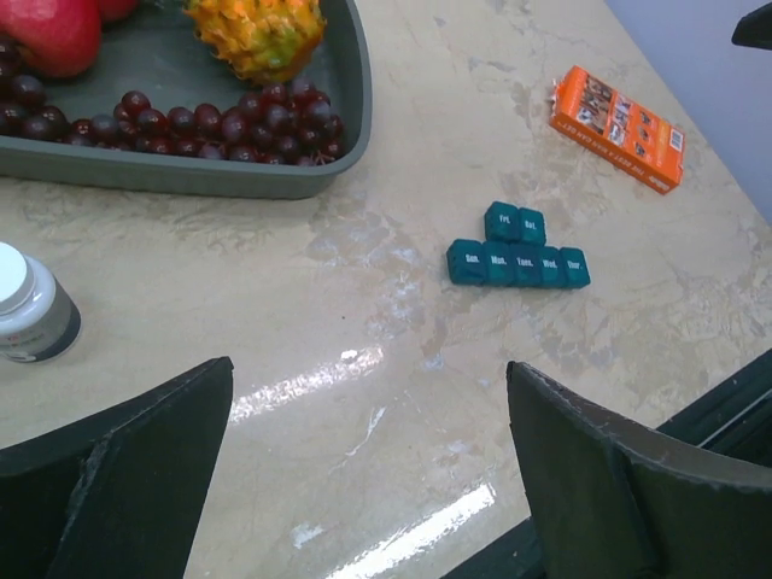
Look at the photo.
Need to know: does aligning with the cap near (17,276) require a leftward move of the jaws?
yep
Need to know: does aligning with the white-capped bottle near (39,314) require a leftward move of the jaws?
yep
